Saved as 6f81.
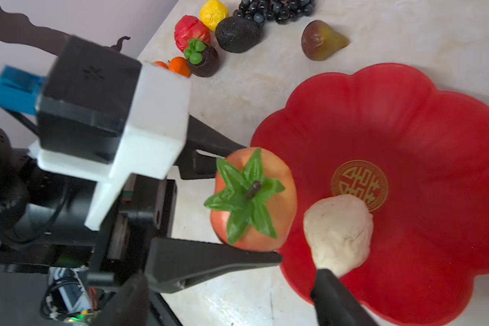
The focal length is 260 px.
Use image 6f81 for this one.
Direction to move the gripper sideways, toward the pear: right.
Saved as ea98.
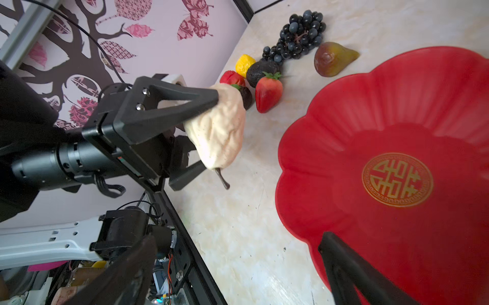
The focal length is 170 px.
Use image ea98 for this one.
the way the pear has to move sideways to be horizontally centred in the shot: left.
